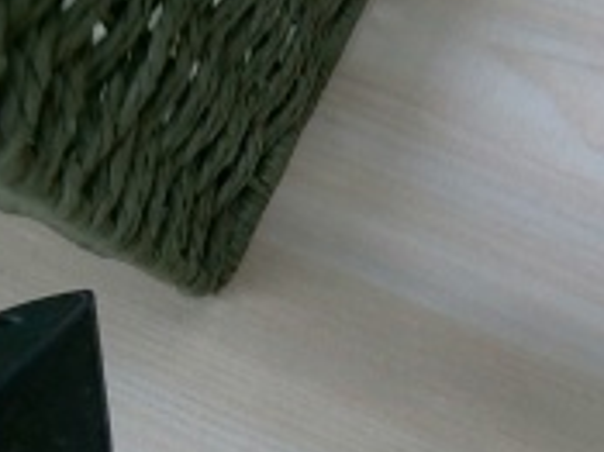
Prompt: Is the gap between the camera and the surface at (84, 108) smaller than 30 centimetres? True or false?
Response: true

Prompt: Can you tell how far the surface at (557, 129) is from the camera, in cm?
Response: roughly 18.2 centimetres

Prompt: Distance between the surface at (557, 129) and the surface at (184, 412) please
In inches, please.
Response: roughly 4.6 inches

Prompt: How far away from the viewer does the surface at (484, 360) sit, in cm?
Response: roughly 17.3 centimetres

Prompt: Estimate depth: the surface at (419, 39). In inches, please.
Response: roughly 7.8 inches

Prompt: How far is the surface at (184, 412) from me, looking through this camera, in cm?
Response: roughly 18.9 centimetres

